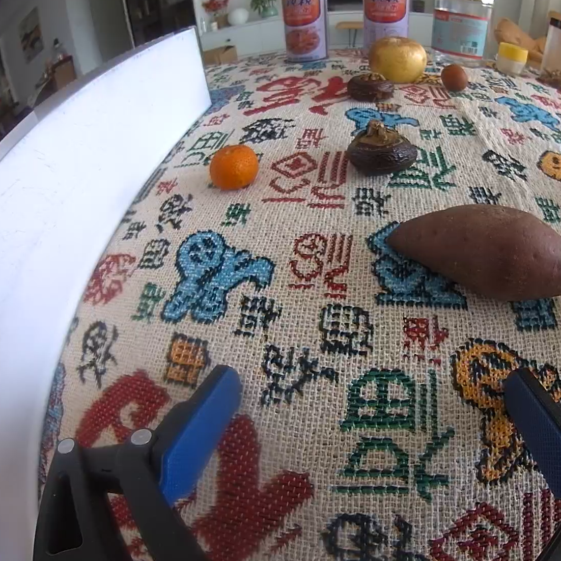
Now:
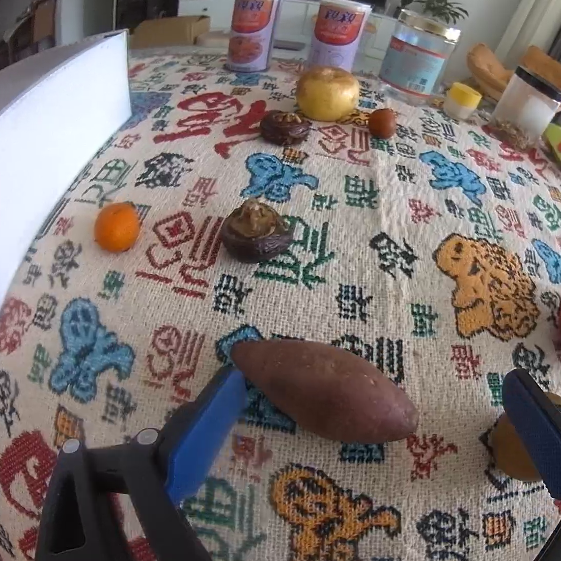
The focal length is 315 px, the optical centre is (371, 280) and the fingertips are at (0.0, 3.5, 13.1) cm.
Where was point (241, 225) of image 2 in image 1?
[371, 139]
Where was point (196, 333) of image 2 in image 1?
[342, 234]
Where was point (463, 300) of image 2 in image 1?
out of view
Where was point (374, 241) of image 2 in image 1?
[485, 156]
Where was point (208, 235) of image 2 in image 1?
[331, 164]
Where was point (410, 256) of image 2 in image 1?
[519, 166]
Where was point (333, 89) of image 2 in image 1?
[405, 52]
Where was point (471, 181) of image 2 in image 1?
[545, 116]
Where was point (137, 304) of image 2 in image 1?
[269, 223]
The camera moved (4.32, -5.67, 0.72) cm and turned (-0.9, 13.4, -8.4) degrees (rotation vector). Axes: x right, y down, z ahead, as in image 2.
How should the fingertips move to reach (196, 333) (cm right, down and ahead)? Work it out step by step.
In image 1: (342, 234)
Lens distortion: significant, but it mostly cancels in the depth
With the camera's turn undone = (342, 234) rotated by (0.9, -13.4, 8.4) degrees = (273, 217)
Shift in y = 217 - 333 = -116 px
Pixels from centre = 217 - 280 = -63 px
Depth = (focal length * move down - pixels from centre * move ahead) / shift = (315 * (-5.67) - (-63) * 0.72) / (-116) = (-1786.05 - (-45.36)) / (-116) = -1740.69 / (-116) = 15.0 cm
Right of the camera ≈ -9.5 cm
Down from the camera ≈ 2.9 cm
Offset = (right, down, depth) - fingertips = (-9.5, 2.9, 15.0) - (0.0, 3.5, 13.1) = (-9.5, -0.6, 1.9) cm
Between the fingers? no
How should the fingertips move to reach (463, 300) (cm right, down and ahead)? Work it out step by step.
In image 1: out of view, so can't triangulate
Depth by eye ≈ 20.2 cm
Right of the camera ≈ 6.1 cm
Down from the camera ≈ 1.3 cm
Offset = (right, down, depth) - fingertips = (6.1, 1.3, 20.2) - (0.0, 3.5, 13.1) = (6.1, -2.2, 7.1) cm
Between the fingers? no
